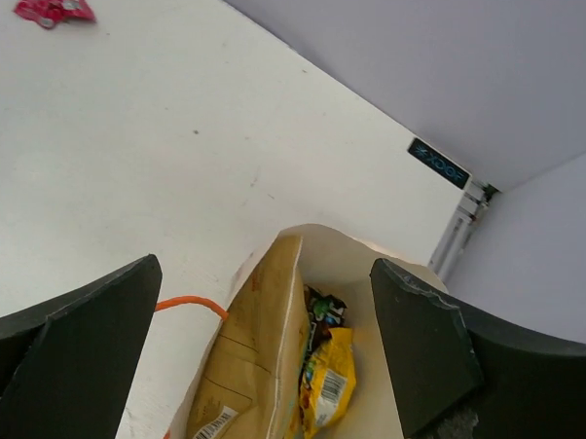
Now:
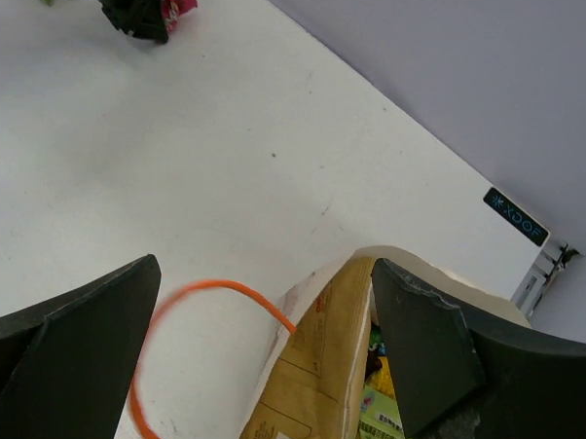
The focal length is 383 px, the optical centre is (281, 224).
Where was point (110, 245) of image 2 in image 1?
[36, 246]
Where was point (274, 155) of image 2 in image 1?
[196, 131]
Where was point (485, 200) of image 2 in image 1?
[409, 151]
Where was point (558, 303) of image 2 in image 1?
[482, 239]
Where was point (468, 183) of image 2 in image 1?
[392, 137]
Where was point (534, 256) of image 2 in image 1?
[459, 199]
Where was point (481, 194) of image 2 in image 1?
[405, 145]
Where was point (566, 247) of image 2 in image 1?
[487, 187]
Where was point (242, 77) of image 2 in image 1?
[153, 53]
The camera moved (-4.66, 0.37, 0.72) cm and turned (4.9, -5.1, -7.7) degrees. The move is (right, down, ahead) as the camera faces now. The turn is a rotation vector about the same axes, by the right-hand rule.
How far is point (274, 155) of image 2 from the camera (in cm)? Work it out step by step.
In image 1: (196, 131)
Lens distortion: small
With the camera's turn undone = (196, 131) rotated by (-4.9, 5.1, 7.7) degrees = (243, 158)
Parallax in x = 243 - 274 = -31 px
Pixels from centre = 243 - 281 = -38 px
Depth = (focal length * move right - pixels from centre * move ahead) / parallax = (383 * (-4.66) - (-38) * 0.72) / (-31) = (-1784.78 - (-27.36)) / (-31) = -1757.42 / (-31) = 56.7 cm
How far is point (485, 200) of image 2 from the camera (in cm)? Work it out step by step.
In image 1: (409, 151)
Lens distortion: small
With the camera's turn undone = (409, 151) rotated by (-4.9, 5.1, 7.7) degrees = (453, 203)
Parallax in x = 453 - 485 = -32 px
Pixels from centre = 453 - 281 = 172 px
Depth = (focal length * move right - pixels from centre * move ahead) / parallax = (383 * (-4.66) - 172 * 0.72) / (-32) = (-1784.78 - 123.84) / (-32) = -1908.62 / (-32) = 59.6 cm
